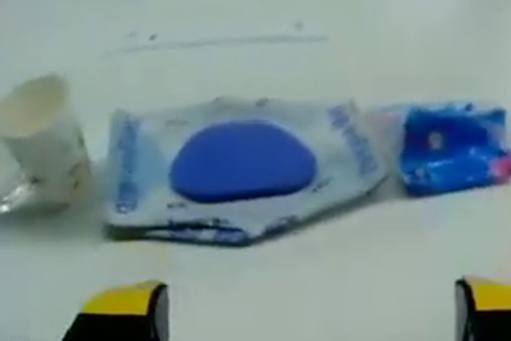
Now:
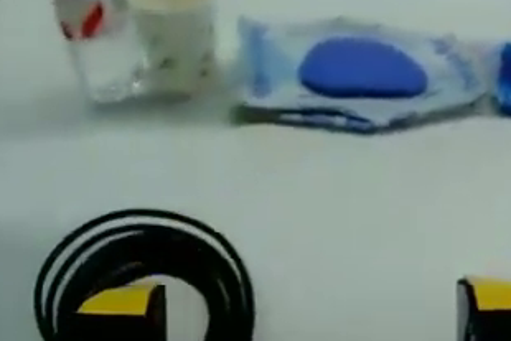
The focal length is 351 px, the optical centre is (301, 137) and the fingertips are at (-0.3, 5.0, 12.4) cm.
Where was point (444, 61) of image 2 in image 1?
[339, 138]
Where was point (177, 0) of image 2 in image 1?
[34, 116]
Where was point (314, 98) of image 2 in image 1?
[184, 207]
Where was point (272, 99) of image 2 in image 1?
[138, 214]
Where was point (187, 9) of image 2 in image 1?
[41, 127]
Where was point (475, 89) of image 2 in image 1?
[372, 175]
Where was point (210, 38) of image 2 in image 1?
[78, 146]
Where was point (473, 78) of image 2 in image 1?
[371, 159]
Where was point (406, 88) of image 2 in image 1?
[290, 181]
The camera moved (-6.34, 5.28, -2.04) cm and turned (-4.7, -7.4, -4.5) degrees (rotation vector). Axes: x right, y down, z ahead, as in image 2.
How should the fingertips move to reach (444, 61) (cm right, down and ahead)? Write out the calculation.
Same point in image 1: (339, 138)
Lens distortion: too large to triangulate
Depth by eye ~ 31.0 cm
Right of the camera ~ 13.6 cm
Down from the camera ~ -7.2 cm
From the fingertips = (right, down, depth) - fingertips = (13.6, -7.2, 31.0) - (-0.3, 5.0, 12.4) = (13.9, -12.2, 18.6) cm
If I closed now, would that point be between the fingertips? no
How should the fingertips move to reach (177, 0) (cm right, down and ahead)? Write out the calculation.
Same point in image 1: (34, 116)
Lens distortion: too large to triangulate
Depth by eye ~ 22.9 cm
Right of the camera ~ -9.0 cm
Down from the camera ~ -9.9 cm
From the fingertips = (right, down, depth) - fingertips = (-9.0, -9.9, 22.9) - (-0.3, 5.0, 12.4) = (-8.7, -14.9, 10.5) cm
If I closed now, would that point be between the fingertips? no
